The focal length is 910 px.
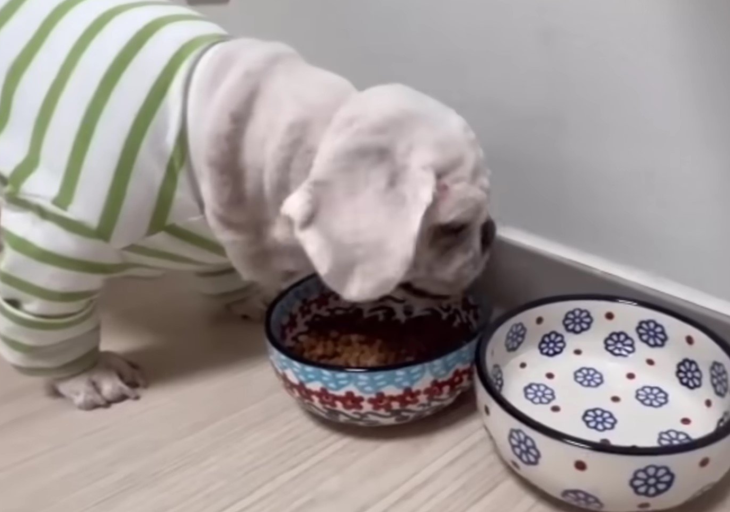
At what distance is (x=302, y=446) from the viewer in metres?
0.86

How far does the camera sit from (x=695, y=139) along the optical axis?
2.70ft

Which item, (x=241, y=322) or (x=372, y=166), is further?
(x=241, y=322)

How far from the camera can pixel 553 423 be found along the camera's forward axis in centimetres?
83

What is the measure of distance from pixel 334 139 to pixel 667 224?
13.8 inches

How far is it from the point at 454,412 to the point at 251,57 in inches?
15.6

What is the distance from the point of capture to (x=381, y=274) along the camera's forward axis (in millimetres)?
710

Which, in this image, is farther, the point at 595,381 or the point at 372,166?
the point at 595,381

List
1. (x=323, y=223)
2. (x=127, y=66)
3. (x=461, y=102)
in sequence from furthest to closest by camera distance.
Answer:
(x=461, y=102), (x=127, y=66), (x=323, y=223)

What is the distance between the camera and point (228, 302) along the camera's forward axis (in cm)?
111

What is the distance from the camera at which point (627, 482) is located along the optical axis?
691 millimetres

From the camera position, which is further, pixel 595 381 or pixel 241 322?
pixel 241 322

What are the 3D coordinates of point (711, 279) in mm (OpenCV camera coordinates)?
(333, 23, 874)

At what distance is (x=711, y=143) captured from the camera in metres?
0.81

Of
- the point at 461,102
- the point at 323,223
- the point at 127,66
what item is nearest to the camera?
the point at 323,223

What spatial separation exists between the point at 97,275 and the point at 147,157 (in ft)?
0.42

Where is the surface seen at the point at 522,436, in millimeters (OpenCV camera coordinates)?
(126, 145, 732)

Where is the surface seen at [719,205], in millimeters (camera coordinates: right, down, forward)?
(325, -46, 831)

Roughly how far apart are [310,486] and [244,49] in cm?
40

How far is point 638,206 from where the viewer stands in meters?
0.90

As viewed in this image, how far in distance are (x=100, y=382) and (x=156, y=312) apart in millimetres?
205

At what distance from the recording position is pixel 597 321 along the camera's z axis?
35.6 inches

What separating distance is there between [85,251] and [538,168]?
467 millimetres
